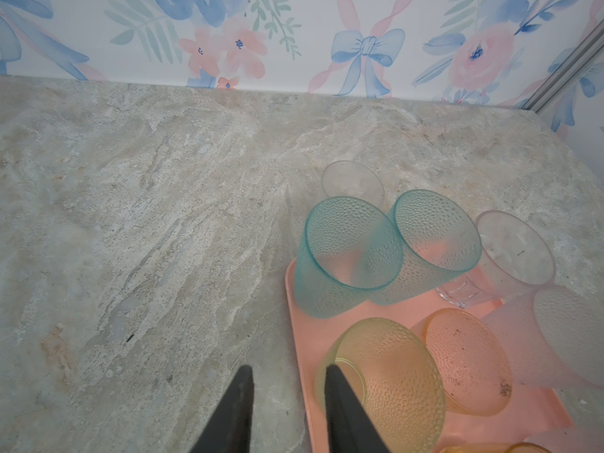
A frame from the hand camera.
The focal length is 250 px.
nearest pick (the surface at <295, 100>, the surface at <102, 251>) - The surface at <102, 251>.
the surface at <132, 293> camera depth - 255 mm.
farther object (the surface at <270, 161> | the surface at <177, 345>) - The surface at <270, 161>.
the surface at <142, 65> camera distance - 433 mm.
